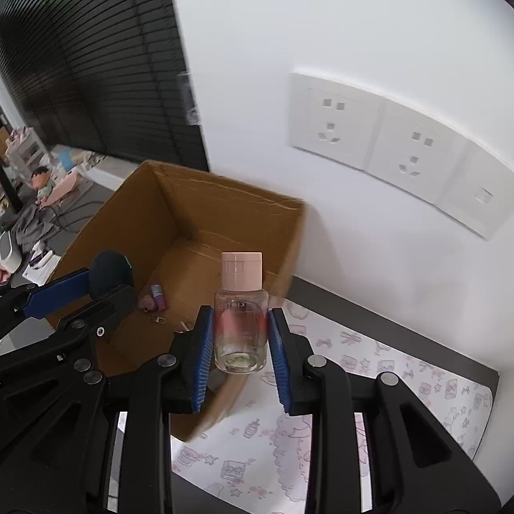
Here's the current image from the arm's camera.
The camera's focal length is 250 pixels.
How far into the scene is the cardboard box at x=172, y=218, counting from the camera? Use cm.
About 48.0cm from the camera.
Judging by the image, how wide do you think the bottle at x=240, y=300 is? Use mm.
Roughly 25mm.
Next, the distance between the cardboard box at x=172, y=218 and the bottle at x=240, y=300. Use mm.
It's about 404mm.
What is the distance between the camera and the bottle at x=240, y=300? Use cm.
Somewhere near 11.0cm.
